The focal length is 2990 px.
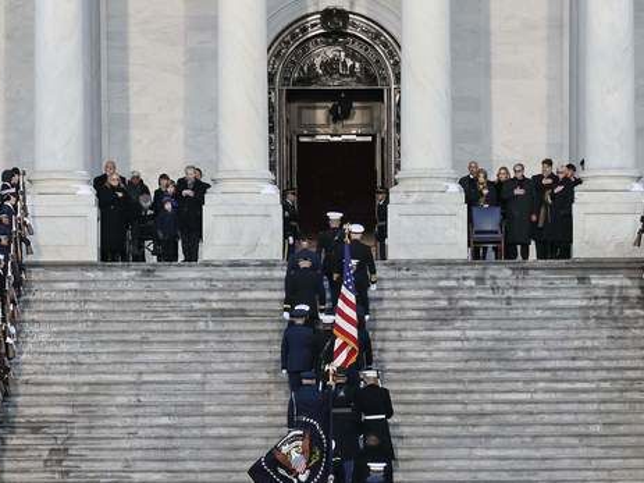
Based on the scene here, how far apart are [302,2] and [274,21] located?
2.48ft

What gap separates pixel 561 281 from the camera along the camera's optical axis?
51401 mm

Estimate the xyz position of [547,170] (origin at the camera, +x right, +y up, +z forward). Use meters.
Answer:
(4.21, 1.33, 55.81)

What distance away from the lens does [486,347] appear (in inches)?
1935

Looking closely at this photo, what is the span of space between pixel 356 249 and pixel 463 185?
23.1 feet

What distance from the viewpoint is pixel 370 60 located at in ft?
208

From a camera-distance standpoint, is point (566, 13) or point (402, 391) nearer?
point (402, 391)

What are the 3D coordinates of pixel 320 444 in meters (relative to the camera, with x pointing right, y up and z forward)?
(-0.02, -2.81, 41.28)

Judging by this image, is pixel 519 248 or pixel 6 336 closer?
pixel 6 336

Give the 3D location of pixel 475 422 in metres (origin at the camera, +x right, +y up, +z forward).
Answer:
(2.40, -2.84, 46.84)

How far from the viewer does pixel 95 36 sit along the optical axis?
6004cm

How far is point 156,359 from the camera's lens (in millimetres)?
48691

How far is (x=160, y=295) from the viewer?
167 ft

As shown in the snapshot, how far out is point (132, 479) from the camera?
4553cm

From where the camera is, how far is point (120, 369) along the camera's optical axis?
4850 cm

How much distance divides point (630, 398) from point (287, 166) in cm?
1697

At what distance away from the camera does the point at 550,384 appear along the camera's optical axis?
48.0 meters

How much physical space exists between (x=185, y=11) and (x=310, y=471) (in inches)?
895

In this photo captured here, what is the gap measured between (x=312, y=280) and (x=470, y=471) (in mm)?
4972

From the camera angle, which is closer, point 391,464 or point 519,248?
point 391,464

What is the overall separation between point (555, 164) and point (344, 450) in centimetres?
1906
